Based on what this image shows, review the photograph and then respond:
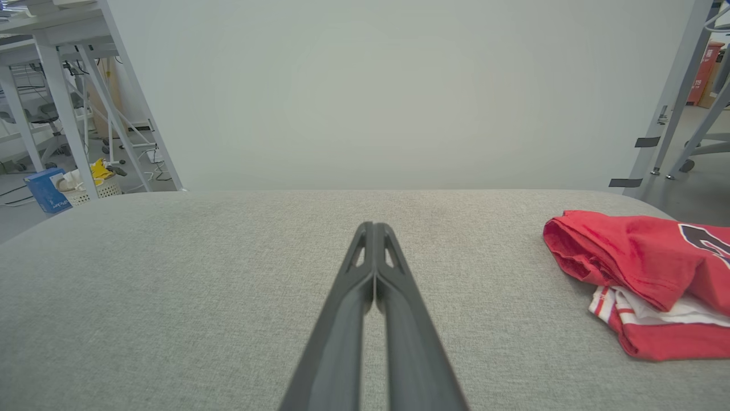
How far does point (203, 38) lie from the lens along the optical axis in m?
0.633

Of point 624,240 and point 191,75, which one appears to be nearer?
point 624,240

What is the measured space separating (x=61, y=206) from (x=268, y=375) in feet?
6.755

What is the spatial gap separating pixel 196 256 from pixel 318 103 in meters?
0.444

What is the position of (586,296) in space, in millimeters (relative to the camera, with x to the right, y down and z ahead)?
(207, 85, 252)

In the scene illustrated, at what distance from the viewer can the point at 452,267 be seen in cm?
29.5

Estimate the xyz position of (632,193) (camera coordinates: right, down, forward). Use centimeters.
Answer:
(62.1, -2.5, 62.0)

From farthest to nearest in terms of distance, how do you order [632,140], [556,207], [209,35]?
[209,35] > [632,140] > [556,207]

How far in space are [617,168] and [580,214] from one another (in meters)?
0.439

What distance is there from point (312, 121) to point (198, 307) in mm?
508

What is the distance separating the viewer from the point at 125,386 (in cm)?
21.5

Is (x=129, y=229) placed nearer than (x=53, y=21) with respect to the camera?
Yes

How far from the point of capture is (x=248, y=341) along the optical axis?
0.783ft

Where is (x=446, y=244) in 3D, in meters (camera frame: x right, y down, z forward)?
(0.099, 0.046, 0.330)

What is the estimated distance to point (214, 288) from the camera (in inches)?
11.57

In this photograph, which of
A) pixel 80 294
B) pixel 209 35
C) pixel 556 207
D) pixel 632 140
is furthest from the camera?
pixel 209 35

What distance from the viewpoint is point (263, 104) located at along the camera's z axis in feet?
2.246

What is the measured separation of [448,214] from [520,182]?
36.9 centimetres

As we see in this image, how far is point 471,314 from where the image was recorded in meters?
0.244

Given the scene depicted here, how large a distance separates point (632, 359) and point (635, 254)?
0.094 m

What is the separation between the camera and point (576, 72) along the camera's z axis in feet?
1.717

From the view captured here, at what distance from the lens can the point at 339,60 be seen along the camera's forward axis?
0.597m

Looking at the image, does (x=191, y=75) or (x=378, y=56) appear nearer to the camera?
(x=378, y=56)
